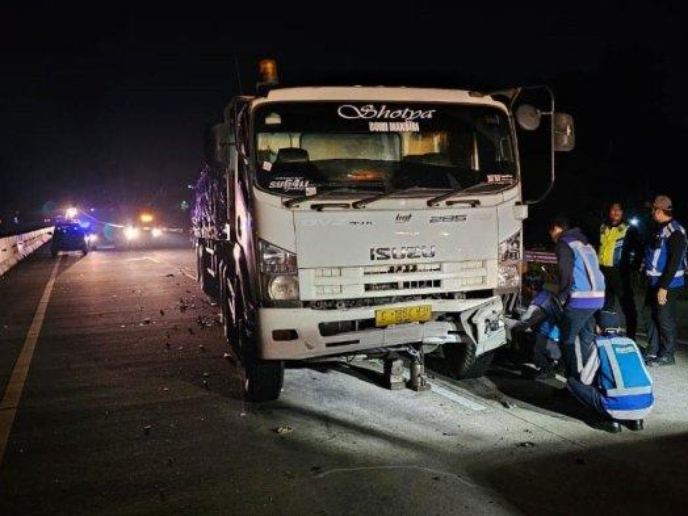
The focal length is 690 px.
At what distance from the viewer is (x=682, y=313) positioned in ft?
35.4

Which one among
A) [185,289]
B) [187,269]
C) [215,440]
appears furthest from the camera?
[187,269]

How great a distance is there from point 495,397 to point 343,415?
1468 mm

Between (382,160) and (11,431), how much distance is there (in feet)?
12.6

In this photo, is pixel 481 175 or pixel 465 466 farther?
pixel 481 175

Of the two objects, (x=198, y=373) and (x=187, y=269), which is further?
(x=187, y=269)

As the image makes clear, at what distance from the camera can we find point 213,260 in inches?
437

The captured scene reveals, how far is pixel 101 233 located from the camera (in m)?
52.5

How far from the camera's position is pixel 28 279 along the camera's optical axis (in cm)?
1831

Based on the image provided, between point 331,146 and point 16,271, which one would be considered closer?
point 331,146

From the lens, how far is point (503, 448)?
4999 millimetres

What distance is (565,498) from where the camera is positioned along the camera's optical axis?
164 inches

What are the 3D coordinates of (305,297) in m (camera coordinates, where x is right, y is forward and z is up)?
(-0.31, 5.56, -0.32)

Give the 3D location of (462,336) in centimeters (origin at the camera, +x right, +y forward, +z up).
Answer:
(104, 605, -69)

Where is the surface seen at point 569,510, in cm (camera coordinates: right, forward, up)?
(130, 400, -145)

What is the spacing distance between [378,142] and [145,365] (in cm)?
384

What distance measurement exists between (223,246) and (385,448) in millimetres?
4165

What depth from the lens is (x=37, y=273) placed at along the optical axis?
19.9 metres

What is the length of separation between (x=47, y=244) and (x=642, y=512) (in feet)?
133

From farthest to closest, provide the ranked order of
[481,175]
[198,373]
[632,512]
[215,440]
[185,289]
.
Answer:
[185,289]
[198,373]
[481,175]
[215,440]
[632,512]

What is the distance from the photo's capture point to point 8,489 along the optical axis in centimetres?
440

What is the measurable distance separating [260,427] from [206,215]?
7.00 meters

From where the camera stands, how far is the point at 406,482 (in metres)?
4.41
